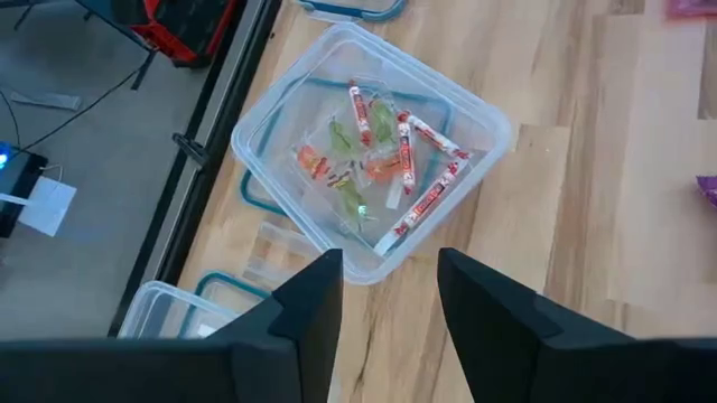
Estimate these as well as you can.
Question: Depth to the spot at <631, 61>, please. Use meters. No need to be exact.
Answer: ~0.34 meters

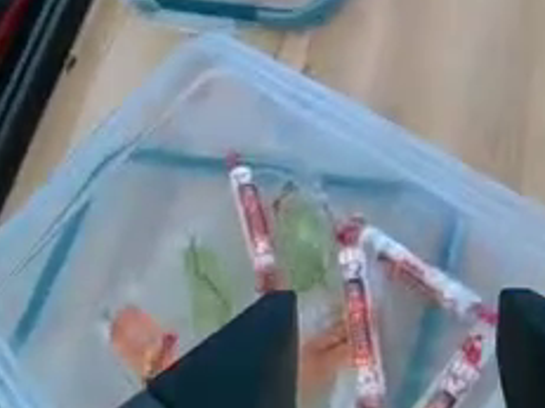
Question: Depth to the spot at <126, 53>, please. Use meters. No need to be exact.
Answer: ~0.51 meters

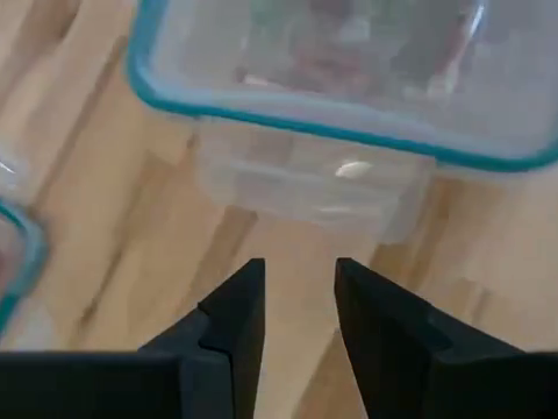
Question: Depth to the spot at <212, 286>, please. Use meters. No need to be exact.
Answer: ~0.22 meters

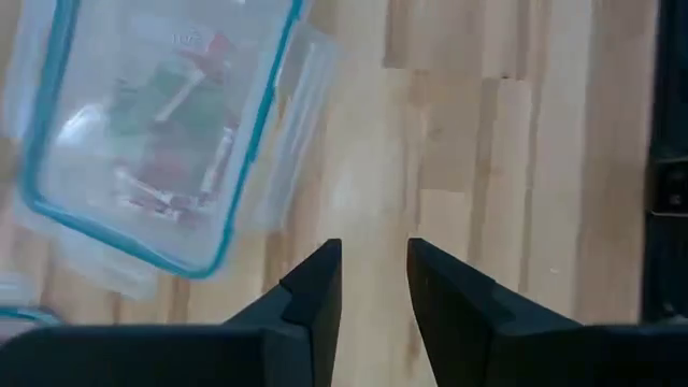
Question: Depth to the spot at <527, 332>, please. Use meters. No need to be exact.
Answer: ~0.05 meters

